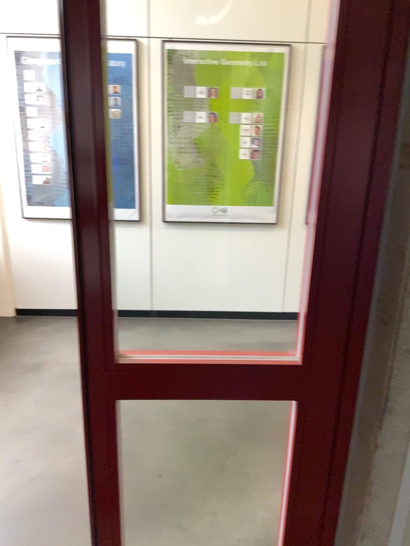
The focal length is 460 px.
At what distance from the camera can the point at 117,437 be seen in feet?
7.49

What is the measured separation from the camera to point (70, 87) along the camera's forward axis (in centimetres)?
85

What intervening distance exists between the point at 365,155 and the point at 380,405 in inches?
20.2

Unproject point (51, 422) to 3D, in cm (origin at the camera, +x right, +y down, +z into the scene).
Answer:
(-83, 85, 248)

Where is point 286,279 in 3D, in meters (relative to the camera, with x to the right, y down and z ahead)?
(0.69, 0.10, 3.82)

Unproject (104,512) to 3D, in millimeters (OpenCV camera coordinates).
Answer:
(-240, 591, 1100)

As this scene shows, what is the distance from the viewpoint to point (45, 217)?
11.7 ft

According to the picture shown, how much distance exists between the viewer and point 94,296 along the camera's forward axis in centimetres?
93

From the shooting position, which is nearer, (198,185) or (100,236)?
(100,236)

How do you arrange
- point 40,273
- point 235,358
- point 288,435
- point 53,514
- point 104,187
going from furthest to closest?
point 40,273, point 53,514, point 288,435, point 235,358, point 104,187

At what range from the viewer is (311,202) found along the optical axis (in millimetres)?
887

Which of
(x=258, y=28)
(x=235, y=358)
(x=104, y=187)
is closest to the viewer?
(x=104, y=187)

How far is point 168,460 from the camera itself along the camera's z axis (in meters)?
2.24

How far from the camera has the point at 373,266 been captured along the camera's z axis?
927 mm

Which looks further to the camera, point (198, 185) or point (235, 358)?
point (198, 185)

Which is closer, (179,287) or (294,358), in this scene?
(294,358)

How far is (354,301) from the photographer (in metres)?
0.96

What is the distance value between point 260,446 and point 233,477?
0.28m

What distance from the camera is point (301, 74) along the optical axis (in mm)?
3297

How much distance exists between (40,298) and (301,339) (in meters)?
3.18

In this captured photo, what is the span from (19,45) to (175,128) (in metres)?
1.21

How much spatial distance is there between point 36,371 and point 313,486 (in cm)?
234

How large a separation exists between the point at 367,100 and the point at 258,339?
2981 millimetres
